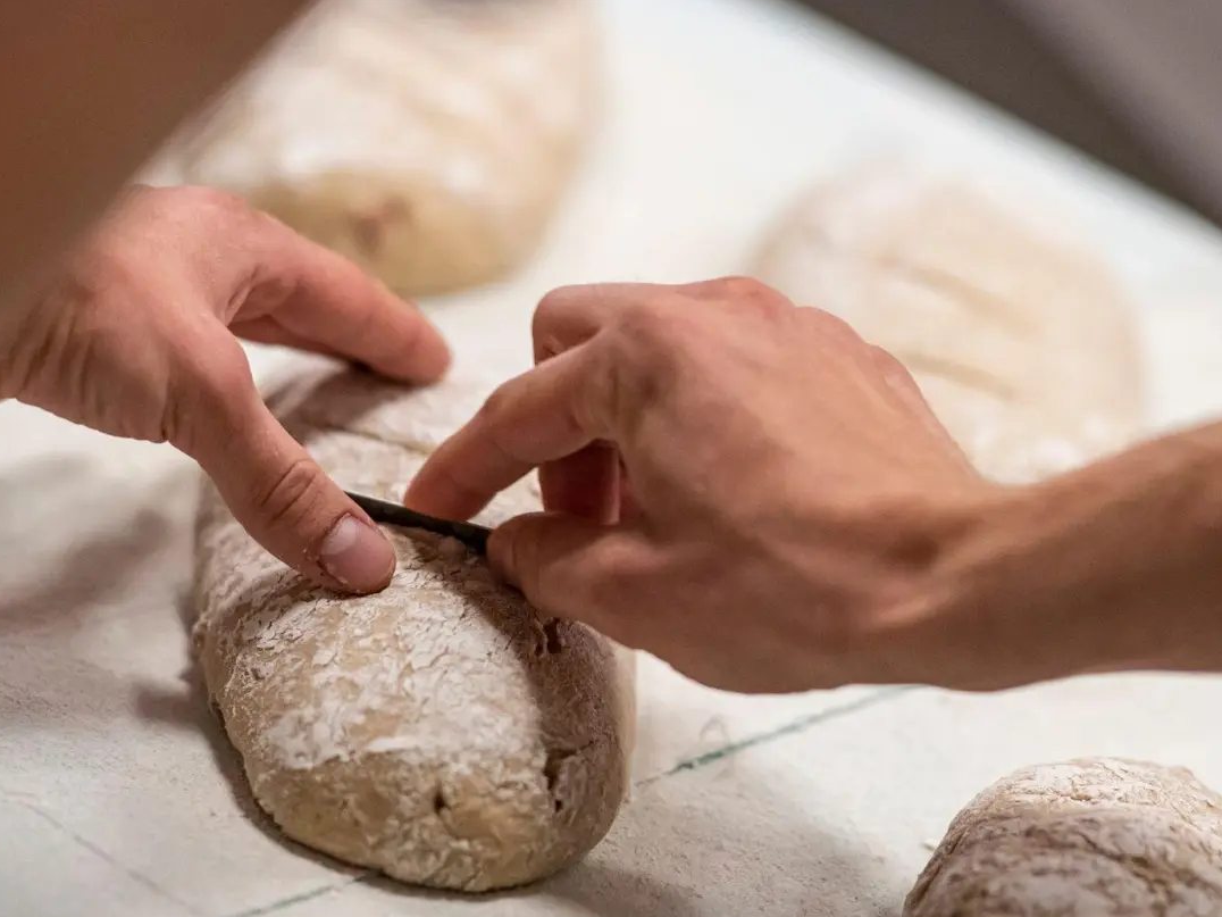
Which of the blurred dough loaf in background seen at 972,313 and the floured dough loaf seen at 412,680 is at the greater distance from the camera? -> Farther: the blurred dough loaf in background
